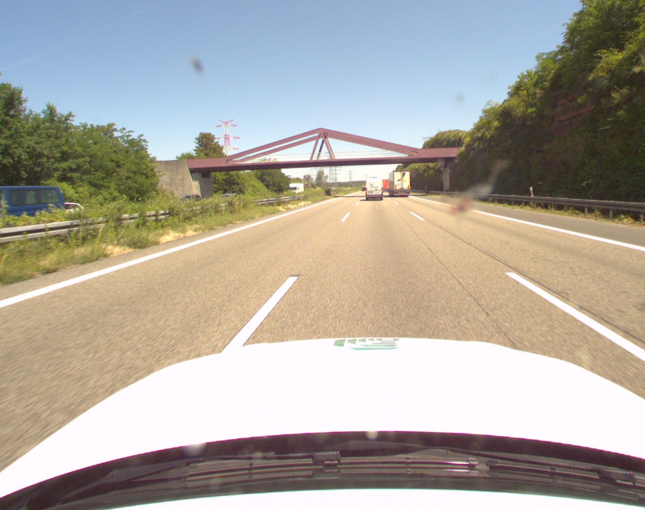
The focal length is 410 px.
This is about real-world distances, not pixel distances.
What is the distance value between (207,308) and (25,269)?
4993mm

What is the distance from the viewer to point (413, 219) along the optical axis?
18613 millimetres

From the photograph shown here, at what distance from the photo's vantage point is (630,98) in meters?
18.6

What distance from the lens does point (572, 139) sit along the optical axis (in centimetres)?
2415

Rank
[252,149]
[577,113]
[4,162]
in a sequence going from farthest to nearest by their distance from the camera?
[252,149], [4,162], [577,113]

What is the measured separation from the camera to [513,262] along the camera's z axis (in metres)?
7.77

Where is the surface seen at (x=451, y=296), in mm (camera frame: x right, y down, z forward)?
(1790, 543, 5609)

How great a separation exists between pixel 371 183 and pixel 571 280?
39.4m

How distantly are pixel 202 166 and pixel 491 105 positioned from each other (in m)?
46.6

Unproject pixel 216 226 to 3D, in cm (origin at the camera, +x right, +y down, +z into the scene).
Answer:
(-419, -122, 1705)

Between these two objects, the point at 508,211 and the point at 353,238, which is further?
the point at 508,211

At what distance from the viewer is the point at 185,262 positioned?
9.09 meters

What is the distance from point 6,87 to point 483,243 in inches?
1641

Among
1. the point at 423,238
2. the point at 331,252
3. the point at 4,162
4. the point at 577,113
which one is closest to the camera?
the point at 331,252

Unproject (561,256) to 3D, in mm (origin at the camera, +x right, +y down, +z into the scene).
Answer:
(5061, 37, 8239)

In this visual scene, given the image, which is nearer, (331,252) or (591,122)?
(331,252)

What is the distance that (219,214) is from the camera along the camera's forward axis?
21051mm

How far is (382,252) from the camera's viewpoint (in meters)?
9.54

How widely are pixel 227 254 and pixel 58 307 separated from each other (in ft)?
14.3

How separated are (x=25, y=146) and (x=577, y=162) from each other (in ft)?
144

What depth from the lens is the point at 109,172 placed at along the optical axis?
48816 millimetres

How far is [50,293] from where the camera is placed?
22.3 feet

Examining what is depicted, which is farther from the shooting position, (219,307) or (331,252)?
(331,252)
